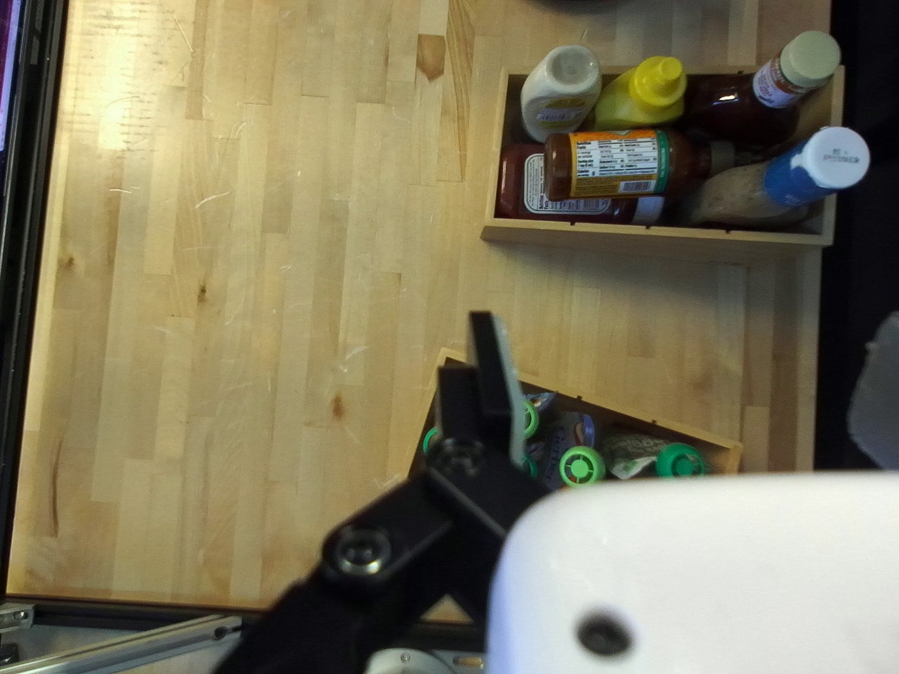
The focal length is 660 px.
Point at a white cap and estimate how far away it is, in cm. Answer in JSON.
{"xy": [835, 155], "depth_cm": 42.7}
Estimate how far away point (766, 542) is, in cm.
8.0
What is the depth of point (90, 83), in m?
0.656
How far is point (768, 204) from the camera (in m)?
0.492
